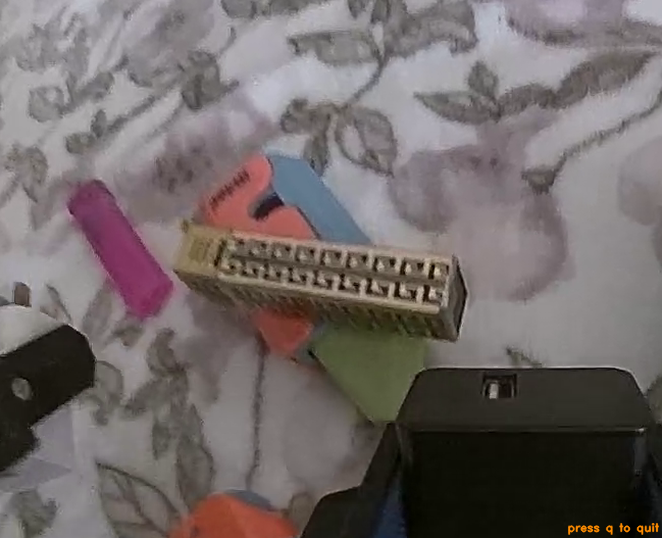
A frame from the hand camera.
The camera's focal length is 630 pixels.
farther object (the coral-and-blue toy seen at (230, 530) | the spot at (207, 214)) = the spot at (207, 214)
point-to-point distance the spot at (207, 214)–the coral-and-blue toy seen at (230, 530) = 10.3 centimeters
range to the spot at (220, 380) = 20.6 centimeters
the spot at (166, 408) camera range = 21.2 centimeters
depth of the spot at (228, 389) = 20.4 centimeters
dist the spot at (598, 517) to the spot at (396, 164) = 14.4 centimeters
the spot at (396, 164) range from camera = 21.2 centimeters
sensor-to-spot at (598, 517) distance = 9.2 centimeters
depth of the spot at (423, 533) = 10.1 centimeters
